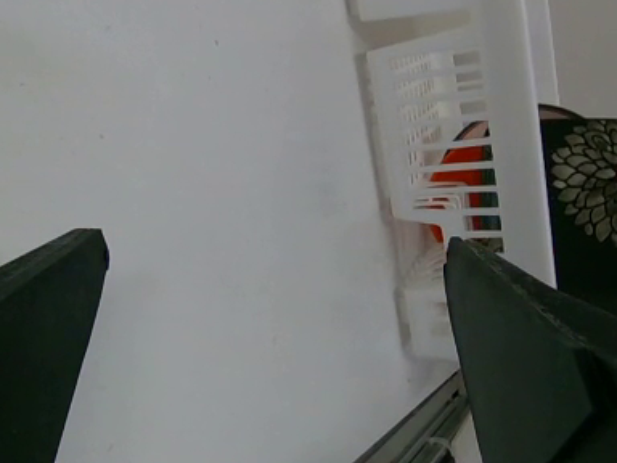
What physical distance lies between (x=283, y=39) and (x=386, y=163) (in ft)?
0.597

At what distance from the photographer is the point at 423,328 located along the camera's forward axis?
0.601m

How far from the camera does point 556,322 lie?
0.304 feet

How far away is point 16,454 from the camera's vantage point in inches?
4.28

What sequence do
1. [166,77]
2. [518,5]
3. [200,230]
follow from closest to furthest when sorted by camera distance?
1. [166,77]
2. [200,230]
3. [518,5]

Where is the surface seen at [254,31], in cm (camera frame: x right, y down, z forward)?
(-3.3, -12.4, 38.1)

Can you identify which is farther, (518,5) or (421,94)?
(421,94)

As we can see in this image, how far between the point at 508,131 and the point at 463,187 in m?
0.059

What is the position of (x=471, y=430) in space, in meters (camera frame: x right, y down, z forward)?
(0.205, 0.249, 0.821)

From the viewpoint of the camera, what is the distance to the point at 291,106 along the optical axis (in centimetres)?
42.3

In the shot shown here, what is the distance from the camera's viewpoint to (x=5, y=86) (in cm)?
21.6

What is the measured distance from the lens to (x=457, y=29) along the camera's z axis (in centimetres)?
48.7

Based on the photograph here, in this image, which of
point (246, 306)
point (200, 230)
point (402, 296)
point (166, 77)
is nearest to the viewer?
point (166, 77)

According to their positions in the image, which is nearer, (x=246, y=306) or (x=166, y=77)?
(x=166, y=77)

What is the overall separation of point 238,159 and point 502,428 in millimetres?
269

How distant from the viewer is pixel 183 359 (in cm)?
30.6

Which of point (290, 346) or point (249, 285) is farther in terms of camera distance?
point (290, 346)

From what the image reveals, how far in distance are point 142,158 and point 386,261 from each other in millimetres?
343

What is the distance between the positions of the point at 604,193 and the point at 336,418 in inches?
13.13

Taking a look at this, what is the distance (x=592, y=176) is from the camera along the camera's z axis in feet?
1.961

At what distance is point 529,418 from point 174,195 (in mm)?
231

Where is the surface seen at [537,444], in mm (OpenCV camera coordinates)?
(33, 31, 95)

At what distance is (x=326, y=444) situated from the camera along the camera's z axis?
1.481 feet
